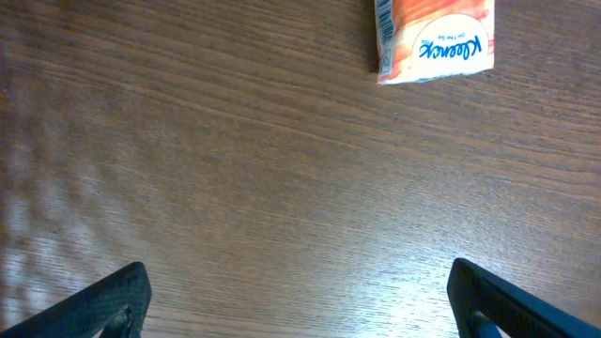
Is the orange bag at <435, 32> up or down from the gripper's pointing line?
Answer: up
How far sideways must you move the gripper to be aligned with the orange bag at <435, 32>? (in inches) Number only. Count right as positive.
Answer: 2.5
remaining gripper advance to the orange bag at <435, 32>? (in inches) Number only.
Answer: 3.3
